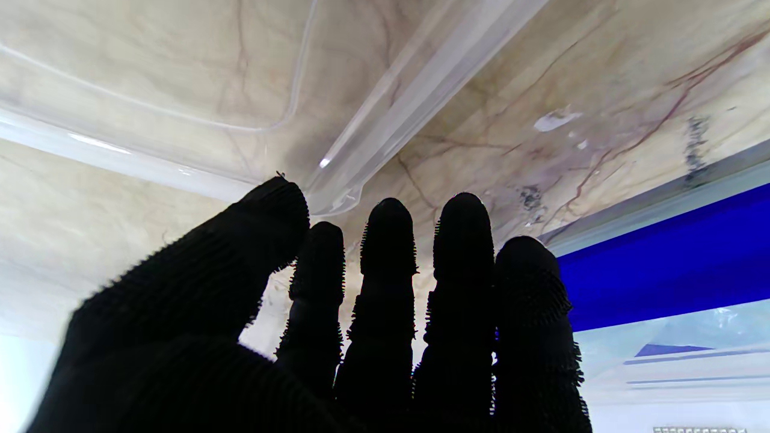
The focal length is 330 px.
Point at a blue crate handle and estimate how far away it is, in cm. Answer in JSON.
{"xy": [662, 264], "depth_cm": 11.6}
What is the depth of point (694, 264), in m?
0.109
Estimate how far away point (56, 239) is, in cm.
18.7
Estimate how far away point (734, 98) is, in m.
0.089
